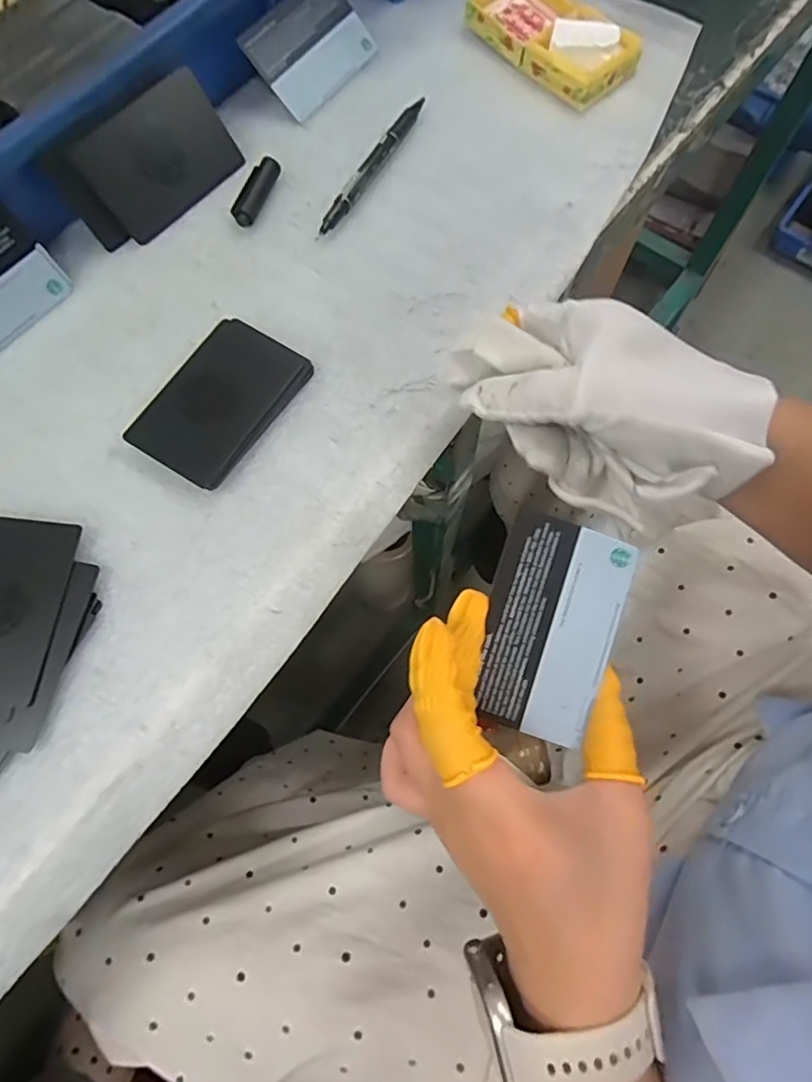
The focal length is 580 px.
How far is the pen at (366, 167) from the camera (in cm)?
35.2
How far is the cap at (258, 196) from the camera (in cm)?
34.6
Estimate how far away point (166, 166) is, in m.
0.330
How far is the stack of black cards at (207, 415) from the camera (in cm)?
30.0
